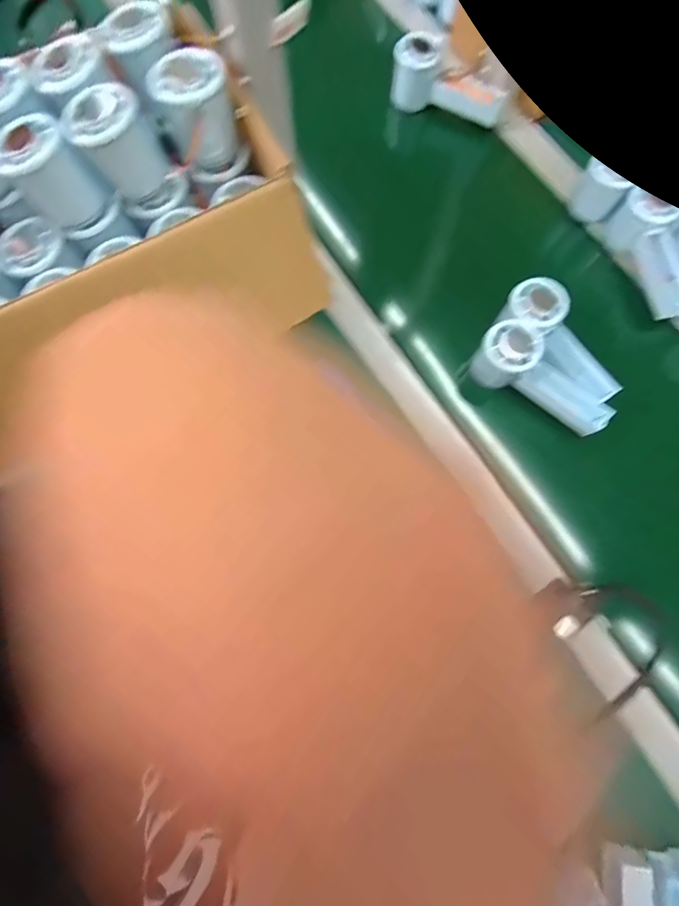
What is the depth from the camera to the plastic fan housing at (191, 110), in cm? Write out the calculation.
Opposite edges: (186, 46), (210, 173)
Real span across the view ≈ 11.0 cm
Apparent span = √((210 - 186)² + (173 - 46)²) = 129 px
Focal length ≈ 390 px
Distance from the camera = focal length · real span / apparent span = 390 · 11.0 / 129 = 33.3 cm
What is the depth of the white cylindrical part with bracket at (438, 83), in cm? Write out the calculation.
Opposite edges: (392, 71), (508, 93)
Real span across the view ≈ 15.7 cm
Apparent span = √((508 - 392)² + (93 - 71)²) = 118 px
Distance from the camera = focal length · real span / apparent span = 390 · 15.7 / 118 = 51.9 cm
